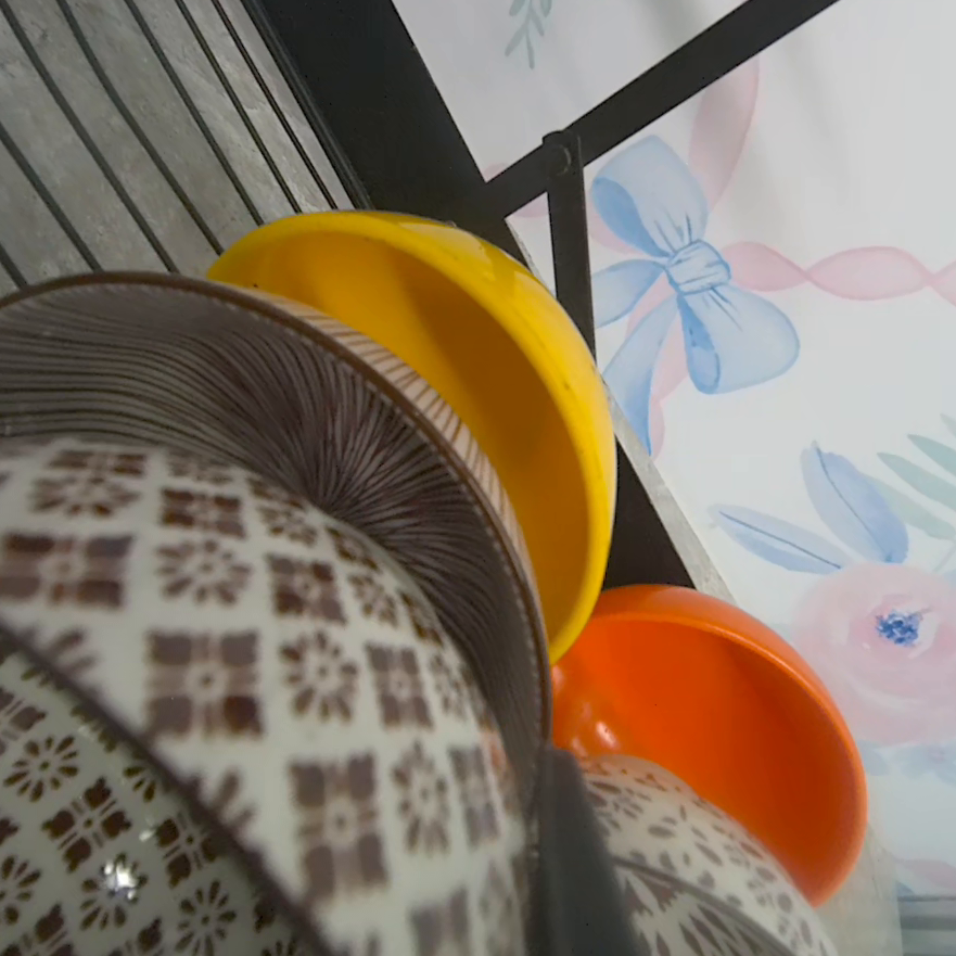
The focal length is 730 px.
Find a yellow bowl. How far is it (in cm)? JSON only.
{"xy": [474, 306], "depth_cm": 14.7}
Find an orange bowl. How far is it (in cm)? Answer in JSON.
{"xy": [684, 686], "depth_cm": 21.8}
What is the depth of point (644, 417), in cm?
43.7
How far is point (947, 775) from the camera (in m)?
0.491
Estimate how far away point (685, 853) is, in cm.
14.5
